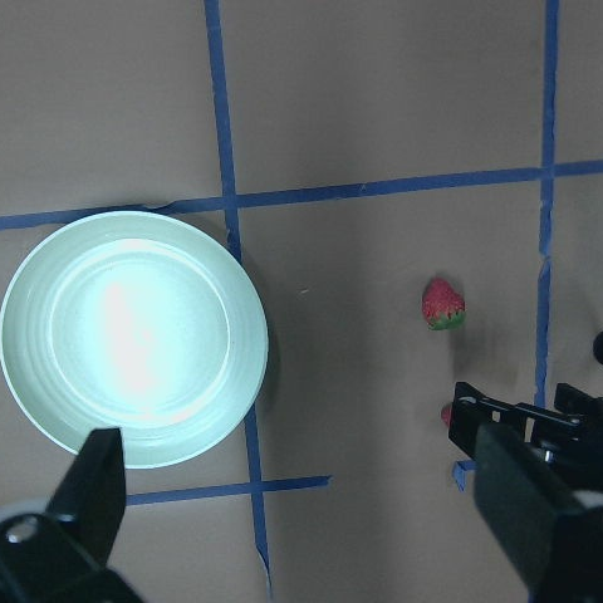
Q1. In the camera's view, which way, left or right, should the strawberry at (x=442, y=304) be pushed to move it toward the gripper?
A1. left

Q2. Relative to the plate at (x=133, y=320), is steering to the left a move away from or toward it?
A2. toward

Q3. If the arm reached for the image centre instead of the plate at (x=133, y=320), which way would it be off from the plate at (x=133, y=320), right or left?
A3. right

